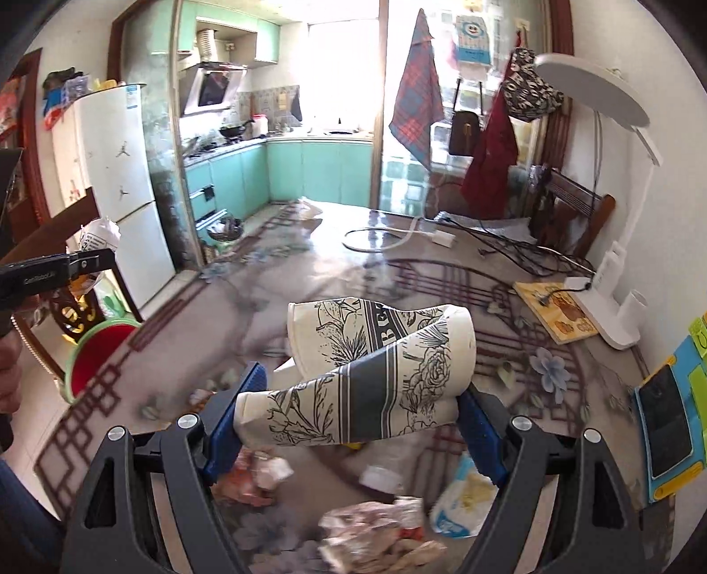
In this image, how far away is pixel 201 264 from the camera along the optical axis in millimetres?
1807

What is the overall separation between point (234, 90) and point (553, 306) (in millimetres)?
3243

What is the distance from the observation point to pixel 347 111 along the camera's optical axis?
2.586 m

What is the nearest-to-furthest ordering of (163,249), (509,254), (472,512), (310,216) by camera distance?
(472,512), (509,254), (310,216), (163,249)

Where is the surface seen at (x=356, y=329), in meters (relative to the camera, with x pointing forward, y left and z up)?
(0.114, -0.001, -0.018)

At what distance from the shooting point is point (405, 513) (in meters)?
0.134

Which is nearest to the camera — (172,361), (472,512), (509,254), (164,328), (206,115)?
(472,512)

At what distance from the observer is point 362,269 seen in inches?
18.84

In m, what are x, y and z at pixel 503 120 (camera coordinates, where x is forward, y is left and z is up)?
(0.747, -0.540, 0.608)

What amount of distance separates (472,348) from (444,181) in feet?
3.684

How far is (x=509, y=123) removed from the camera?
2.469 feet

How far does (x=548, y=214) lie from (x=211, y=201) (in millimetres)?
2317

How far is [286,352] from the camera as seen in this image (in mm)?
323

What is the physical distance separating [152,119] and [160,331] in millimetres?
1817

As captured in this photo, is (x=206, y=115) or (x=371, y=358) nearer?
(x=371, y=358)

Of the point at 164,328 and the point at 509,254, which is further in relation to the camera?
the point at 509,254

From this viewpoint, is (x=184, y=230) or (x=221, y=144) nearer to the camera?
(x=184, y=230)

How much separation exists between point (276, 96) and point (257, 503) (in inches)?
143.07

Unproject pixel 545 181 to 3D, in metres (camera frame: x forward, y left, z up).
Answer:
(0.788, -0.719, 0.406)

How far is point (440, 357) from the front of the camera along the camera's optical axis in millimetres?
82

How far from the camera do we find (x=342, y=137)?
2.373m

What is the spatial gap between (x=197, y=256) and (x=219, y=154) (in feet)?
3.042

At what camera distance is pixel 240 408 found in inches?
3.09
